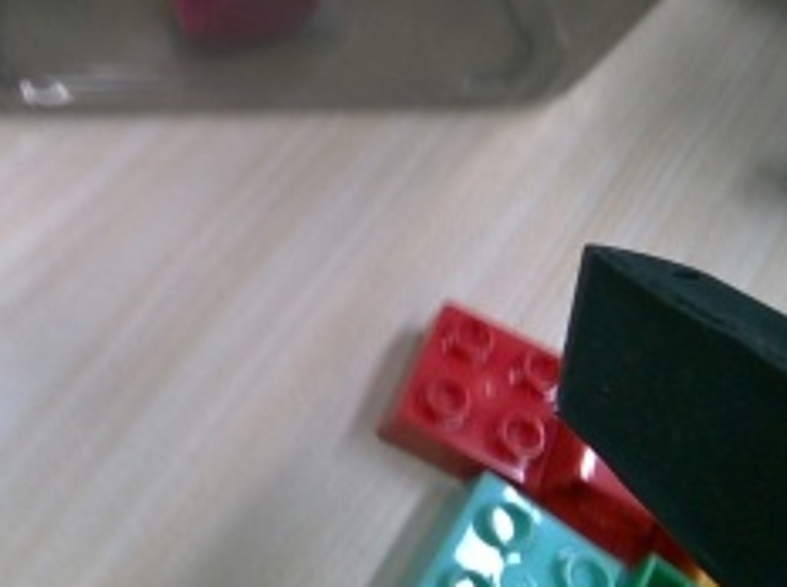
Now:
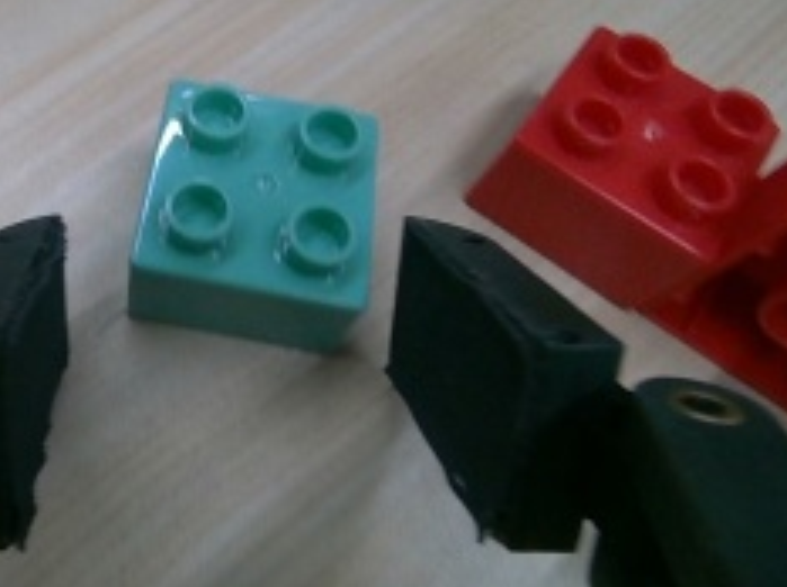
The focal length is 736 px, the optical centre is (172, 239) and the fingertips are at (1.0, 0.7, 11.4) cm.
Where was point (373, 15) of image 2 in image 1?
[291, 285]
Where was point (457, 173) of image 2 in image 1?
[368, 412]
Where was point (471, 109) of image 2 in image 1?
[372, 353]
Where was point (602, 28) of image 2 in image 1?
[448, 305]
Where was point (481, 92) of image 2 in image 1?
[377, 337]
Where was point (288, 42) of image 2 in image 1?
[233, 325]
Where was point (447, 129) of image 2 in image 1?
[357, 375]
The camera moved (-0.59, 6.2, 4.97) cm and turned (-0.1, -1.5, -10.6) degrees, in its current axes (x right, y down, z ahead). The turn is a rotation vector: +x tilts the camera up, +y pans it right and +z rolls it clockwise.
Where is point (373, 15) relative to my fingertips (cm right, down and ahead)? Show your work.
In image 1: (291, 285)
Lens distortion: small
Corrected for the turn = (291, 285) rotated by (0.1, 1.5, 10.6) degrees = (300, 307)
Parallax in y = 307 - 15 = 292 px
Pixels from centre = 307 - 239 = 68 px
Depth = (focal length * move down - pixels from centre * move ahead) / parallax = (736 * 6.2 - 68 * 4.97) / 292 = (4563.2 - 337.96) / 292 = 4225.24 / 292 = 14.5 cm
Right of the camera = (x - centre x) * depth / focal length = (373 - 172) * 14.5 / 736 = 4.0 cm
Down from the camera = (y - centre y) * depth / focal length = (15 - 239) * 14.5 / 736 = -4.4 cm
From the fingertips = (right, down, depth) - fingertips = (4.0, -4.4, 14.5) - (1.0, 0.7, 11.4) = (3.0, -5.1, 3.1) cm
Between the fingers? no
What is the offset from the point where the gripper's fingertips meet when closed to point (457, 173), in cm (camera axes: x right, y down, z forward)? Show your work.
In image 1: (368, 412)
Lens distortion: small
Corrected for the turn = (368, 412) rotated by (0.1, 1.5, 10.6) degrees = (353, 447)
Parallax in y = 447 - 173 = 274 px
Pixels from centre = 447 - 239 = 208 px
Depth = (focal length * move down - pixels from centre * move ahead) / parallax = (736 * 6.2 - 208 * 4.97) / 274 = (4563.2 - 1033.76) / 274 = 3529.44 / 274 = 12.9 cm
Right of the camera = (x - centre x) * depth / focal length = (457 - 172) * 12.9 / 736 = 5.0 cm
Down from the camera = (y - centre y) * depth / focal length = (173 - 239) * 12.9 / 736 = -1.2 cm
From the fingertips = (right, down, depth) - fingertips = (5.0, -1.2, 12.9) - (1.0, 0.7, 11.4) = (4.0, -1.9, 1.5) cm
Between the fingers? no
